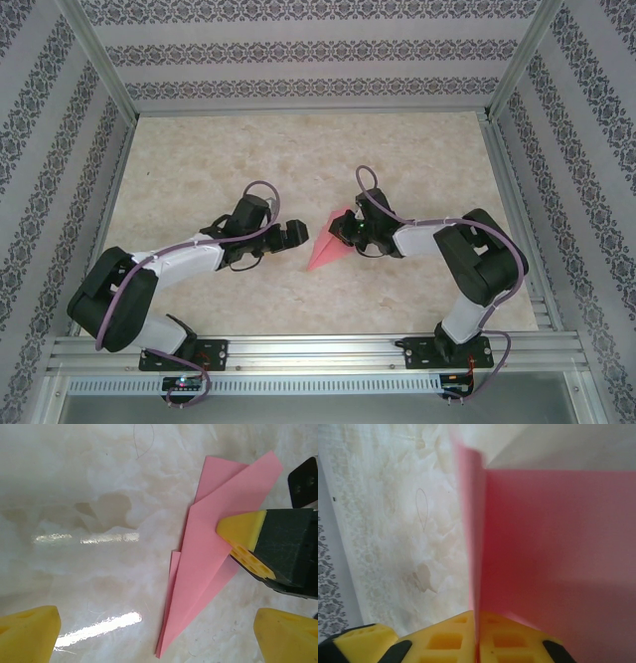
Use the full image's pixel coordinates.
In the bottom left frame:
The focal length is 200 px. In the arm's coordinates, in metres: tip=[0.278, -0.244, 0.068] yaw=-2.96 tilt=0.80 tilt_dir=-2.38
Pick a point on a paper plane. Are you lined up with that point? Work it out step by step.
Paper plane: pixel (208, 558)
Going straight down, the gripper lands at: (106, 591)
Gap right in the image ~ 0.090 m
Gap up in the image ~ 0.018 m
Image right, in the arm's axes = (cos(yaw), sin(yaw)) = (cos(-2.96), sin(-2.96)) = (-0.984, -0.181)
Image up, in the arm's axes = (-sin(yaw), cos(yaw)) = (0.181, -0.984)
Move = gap right * image right + gap up * image up = 0.090 * (-0.984, -0.181) + 0.018 * (0.181, -0.984) = (-0.085, -0.034) m
Target = tip + move = (0.278, -0.244) + (-0.085, -0.034) = (0.193, -0.278) m
Length of the move = sqrt((-0.085)**2 + (-0.034)**2) = 0.092 m
Lined up (within 0.02 m)? 0.092 >= 0.02, so no
